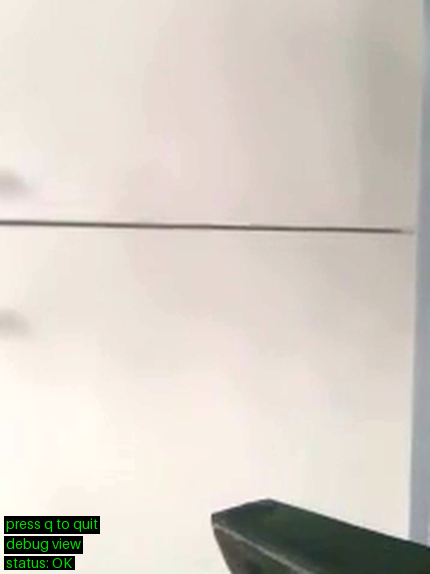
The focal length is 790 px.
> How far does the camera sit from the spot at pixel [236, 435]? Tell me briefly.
Approximately 22.5 in.
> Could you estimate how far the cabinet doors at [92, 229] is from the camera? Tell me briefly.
Roughly 18.9 in.
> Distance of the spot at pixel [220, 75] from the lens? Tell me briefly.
Roughly 21.2 in from the viewpoint.
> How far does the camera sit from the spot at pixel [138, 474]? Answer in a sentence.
That's 20.3 in.
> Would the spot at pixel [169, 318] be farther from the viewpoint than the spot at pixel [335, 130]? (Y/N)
N
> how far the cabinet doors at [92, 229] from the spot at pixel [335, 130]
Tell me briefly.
9.4 in
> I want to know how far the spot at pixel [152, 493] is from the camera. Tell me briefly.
Approximately 20.6 in.
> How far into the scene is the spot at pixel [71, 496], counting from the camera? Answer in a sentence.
The camera is 19.0 in from the spot at pixel [71, 496].
